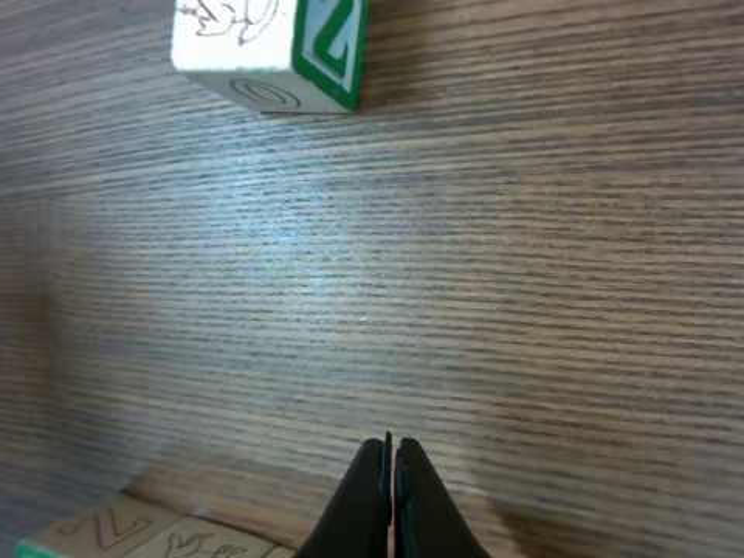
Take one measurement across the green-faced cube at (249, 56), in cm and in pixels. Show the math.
Real span: about 4.2 cm
Opposite edges: (172, 56), (361, 56)
Span in pixels = 361 - 172 = 189 px
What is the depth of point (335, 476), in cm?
12.8
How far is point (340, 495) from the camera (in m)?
0.070
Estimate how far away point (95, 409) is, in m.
0.158
